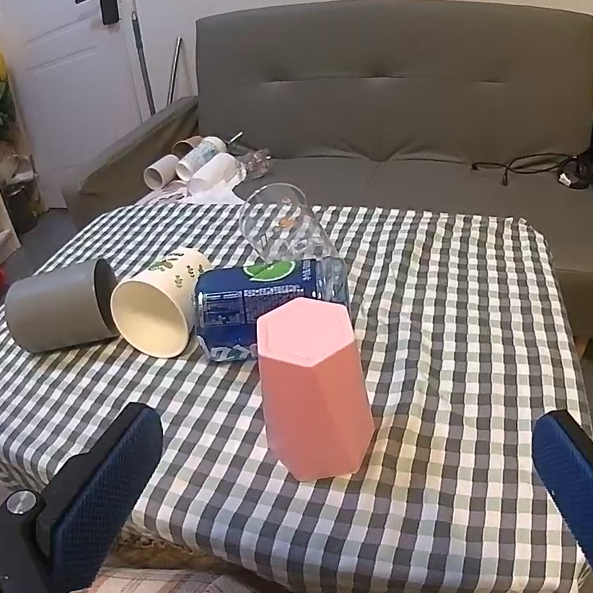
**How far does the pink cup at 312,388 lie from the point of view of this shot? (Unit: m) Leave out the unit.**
0.209

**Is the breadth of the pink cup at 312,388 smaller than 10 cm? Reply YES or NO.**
YES

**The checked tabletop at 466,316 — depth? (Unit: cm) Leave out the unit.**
36.3

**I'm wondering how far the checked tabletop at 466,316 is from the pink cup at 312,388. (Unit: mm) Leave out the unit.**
194

